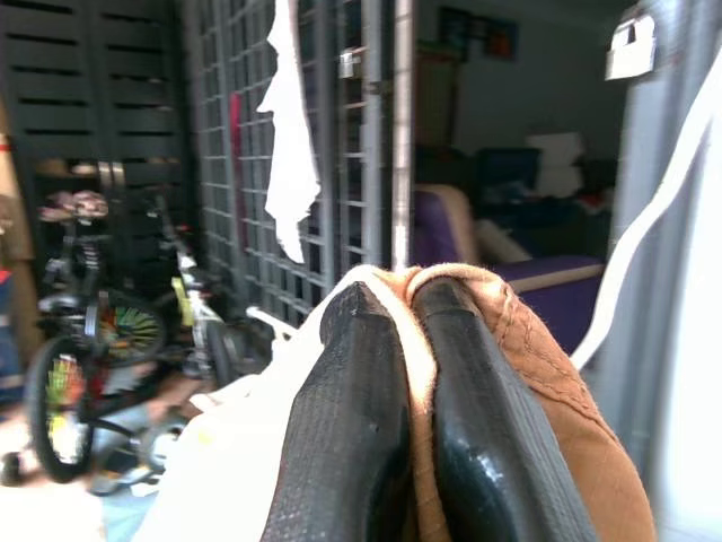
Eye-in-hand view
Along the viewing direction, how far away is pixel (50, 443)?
About 120.4cm
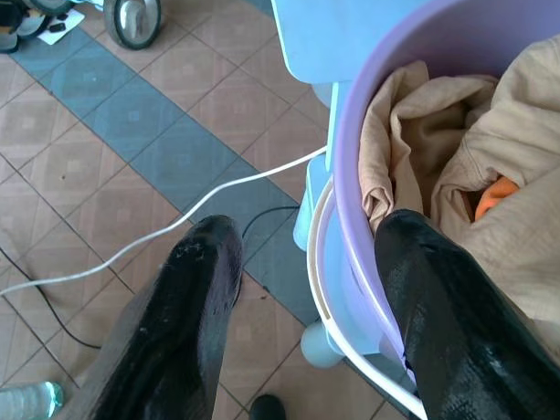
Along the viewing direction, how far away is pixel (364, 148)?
About 20.5cm
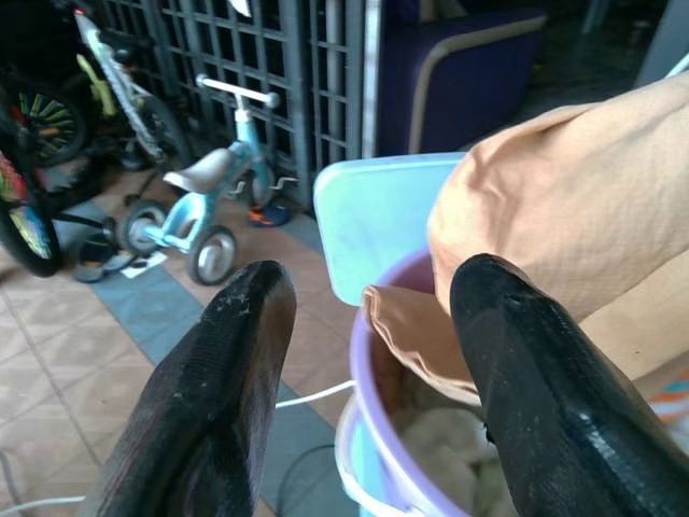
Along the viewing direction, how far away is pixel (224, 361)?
About 6.3cm
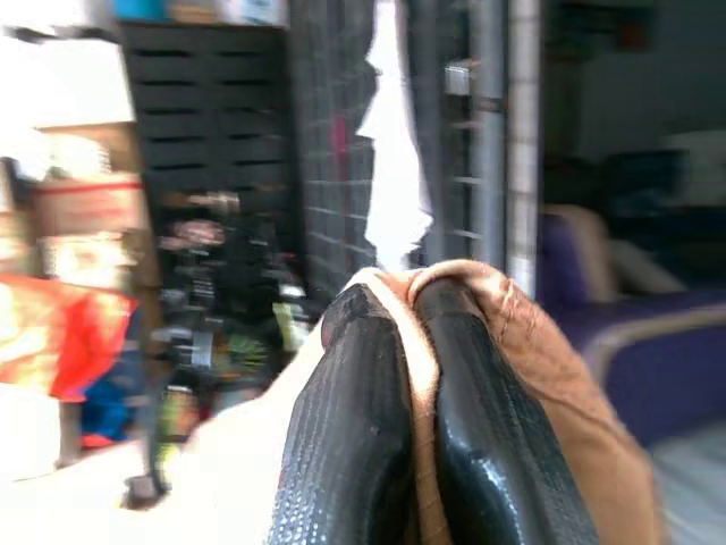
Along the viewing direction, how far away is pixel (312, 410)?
About 6.3cm
